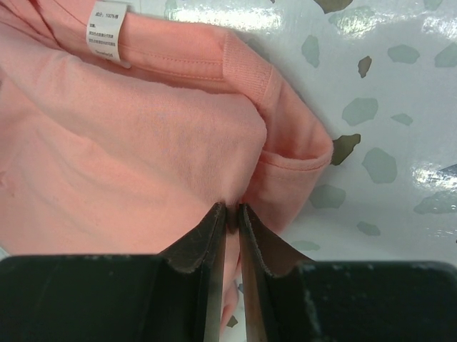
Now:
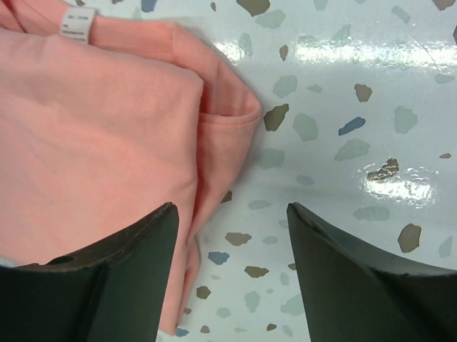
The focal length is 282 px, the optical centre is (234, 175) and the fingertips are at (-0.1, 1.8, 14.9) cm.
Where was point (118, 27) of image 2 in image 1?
[154, 29]
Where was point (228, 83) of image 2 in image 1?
[292, 111]
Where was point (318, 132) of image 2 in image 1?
[396, 175]
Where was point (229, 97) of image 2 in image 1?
[291, 129]
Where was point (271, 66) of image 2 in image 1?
[344, 83]
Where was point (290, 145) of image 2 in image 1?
[356, 185]
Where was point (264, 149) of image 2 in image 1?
[320, 185]
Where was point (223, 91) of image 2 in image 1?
[283, 121]
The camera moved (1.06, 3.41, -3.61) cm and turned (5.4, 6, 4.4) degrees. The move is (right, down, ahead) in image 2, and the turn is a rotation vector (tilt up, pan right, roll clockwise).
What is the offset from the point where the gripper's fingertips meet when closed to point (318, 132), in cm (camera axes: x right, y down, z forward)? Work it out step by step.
Match in image 1: (396, 175)
Lens distortion: small
With the camera's turn undone = (396, 175) rotated by (-5.4, -6, -4.4) degrees = (360, 190)
Shift in y = 190 - 132 = 58 px
Pixels from centre = 190 - 175 = 15 px
Depth = (focal length * move down - pixels from centre * move ahead) / shift = (282 * 3.41 - 15 * (-3.61)) / 58 = (961.62 - (-54.15)) / 58 = 1015.77 / 58 = 17.5 cm
Right of the camera = (x - centre x) * depth / focal length = (318 - 234) * 17.5 / 282 = 5.2 cm
Down from the camera = (y - centre y) * depth / focal length = (132 - 175) * 17.5 / 282 = -2.7 cm
Offset = (right, down, depth) - fingertips = (5.2, -2.7, 17.5) - (-0.1, 1.8, 14.9) = (5.3, -4.5, 2.6) cm
Is that point where the fingertips would close? no
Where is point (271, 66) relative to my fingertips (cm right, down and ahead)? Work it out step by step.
Match in image 1: (344, 83)
Lens distortion: small
With the camera's turn undone = (344, 83) rotated by (-5.4, -6, -4.4) degrees = (303, 108)
Shift in y = 108 - 66 = 42 px
Pixels from centre = 108 - 175 = -67 px
Depth = (focal length * move down - pixels from centre * move ahead) / shift = (282 * 3.41 - (-67) * (-3.61)) / 42 = (961.62 - 241.87) / 42 = 719.75 / 42 = 17.1 cm
Right of the camera = (x - centre x) * depth / focal length = (271 - 234) * 17.1 / 282 = 2.2 cm
Down from the camera = (y - centre y) * depth / focal length = (66 - 175) * 17.1 / 282 = -6.6 cm
Offset = (right, down, depth) - fingertips = (2.2, -6.6, 17.1) - (-0.1, 1.8, 14.9) = (2.3, -8.4, 2.2) cm
Is that point where the fingertips would close? no
